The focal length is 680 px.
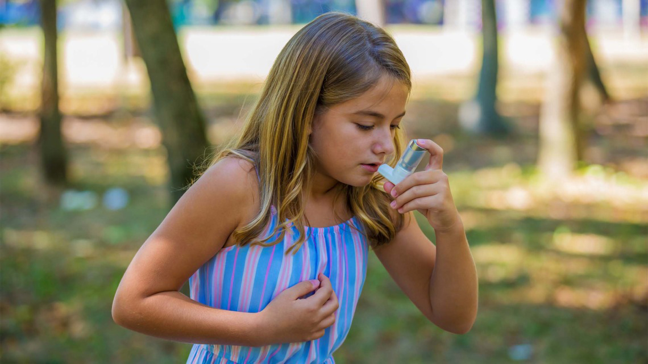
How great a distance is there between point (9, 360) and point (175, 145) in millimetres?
1765

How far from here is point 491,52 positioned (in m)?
9.60

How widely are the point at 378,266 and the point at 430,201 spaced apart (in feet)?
12.4

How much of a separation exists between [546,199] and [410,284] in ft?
17.6

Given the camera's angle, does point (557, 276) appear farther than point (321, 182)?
Yes

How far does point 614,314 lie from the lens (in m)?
4.44

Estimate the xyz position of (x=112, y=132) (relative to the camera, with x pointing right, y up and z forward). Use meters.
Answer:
(-3.10, 0.72, 9.91)

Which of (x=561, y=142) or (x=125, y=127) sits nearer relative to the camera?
(x=561, y=142)

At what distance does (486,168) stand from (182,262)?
6952 mm

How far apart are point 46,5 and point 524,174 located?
549 centimetres

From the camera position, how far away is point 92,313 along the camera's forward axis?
4465 mm

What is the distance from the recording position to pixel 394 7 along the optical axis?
39406 mm

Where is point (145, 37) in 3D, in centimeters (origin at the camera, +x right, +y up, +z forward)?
(-82, 66, 309)

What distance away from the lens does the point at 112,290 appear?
4.77m

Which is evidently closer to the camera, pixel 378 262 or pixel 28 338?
pixel 28 338

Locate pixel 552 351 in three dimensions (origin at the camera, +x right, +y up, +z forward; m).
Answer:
(1.35, -1.00, 3.98)

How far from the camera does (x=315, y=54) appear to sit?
1631mm

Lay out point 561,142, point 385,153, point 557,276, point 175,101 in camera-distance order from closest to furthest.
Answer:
point 385,153 → point 175,101 → point 557,276 → point 561,142

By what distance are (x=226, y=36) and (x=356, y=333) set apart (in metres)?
21.5

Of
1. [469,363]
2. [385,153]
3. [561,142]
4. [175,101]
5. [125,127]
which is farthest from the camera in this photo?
[125,127]

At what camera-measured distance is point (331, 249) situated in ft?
5.65

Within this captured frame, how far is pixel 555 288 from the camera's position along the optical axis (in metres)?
4.79

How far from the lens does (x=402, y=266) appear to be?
1865 mm
